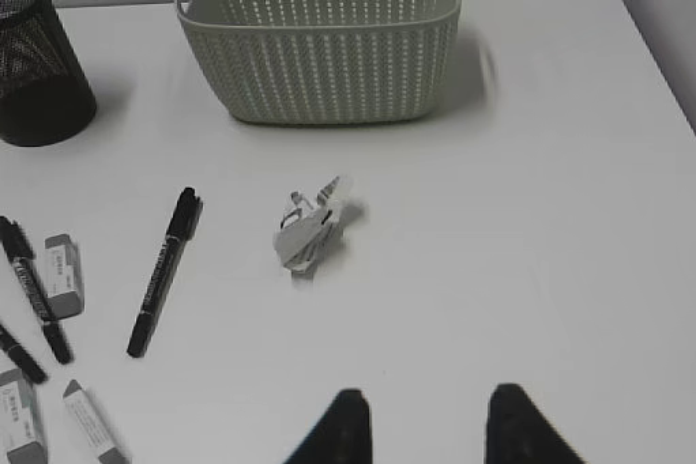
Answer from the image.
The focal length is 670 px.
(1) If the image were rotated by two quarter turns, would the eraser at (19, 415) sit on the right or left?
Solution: right
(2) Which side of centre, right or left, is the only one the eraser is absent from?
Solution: right
